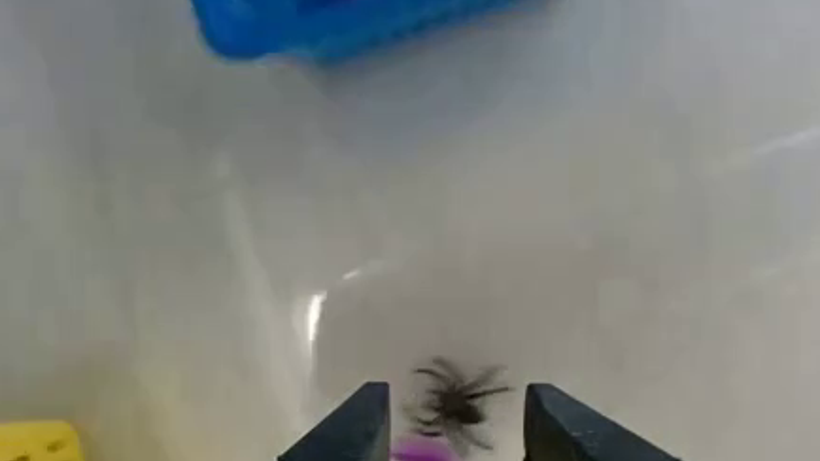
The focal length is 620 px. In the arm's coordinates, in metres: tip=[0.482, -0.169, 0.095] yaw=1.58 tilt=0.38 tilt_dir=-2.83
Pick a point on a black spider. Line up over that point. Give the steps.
Black spider: at (458, 397)
Going straight down, the gripper lands at: (479, 372)
Error right in the picture ≈ -0.007 m
Error up in the picture ≈ -0.009 m
Picture right, in the arm's axes = (cos(yaw), sin(yaw)) = (cos(1.58), sin(1.58)) = (-0.009, 1.000)
Picture up, in the arm's axes = (-sin(yaw), cos(yaw)) = (-1.000, -0.009)
Move = error right × picture right + error up × picture up = -0.007 × (-0.009, 1.000) + (-0.009) × (-1.000, -0.009) = (0.009, -0.007) m
Goal = tip + move = (0.482, -0.169) + (0.009, -0.007) = (0.491, -0.176) m
Distance to move = √(0.009² + (-0.007)²) = 0.011 m
Lined up before the move (within 0.02 m)? 0.011 < 0.02, so yes
